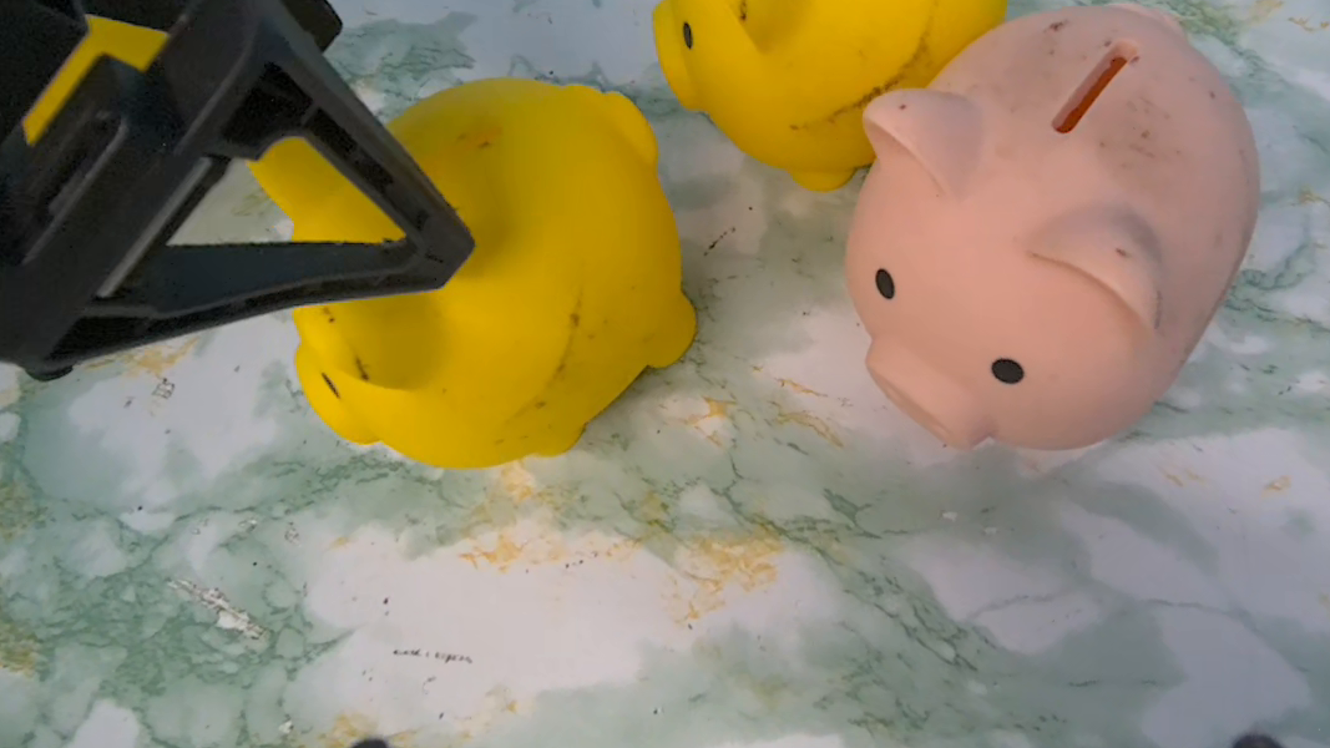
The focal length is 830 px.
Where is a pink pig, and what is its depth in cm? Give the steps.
Location: (1055, 218)
Edges: (851, 226), (1253, 226)
Size in the image = 1253 - 851 = 402 px
Physical size: about 9.8 cm
Depth = focal length * physical size / size in the image = 830 * 9.8 / 402 = 20.2 cm
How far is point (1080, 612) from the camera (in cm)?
24.6
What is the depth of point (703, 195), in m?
0.327
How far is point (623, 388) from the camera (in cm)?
26.9
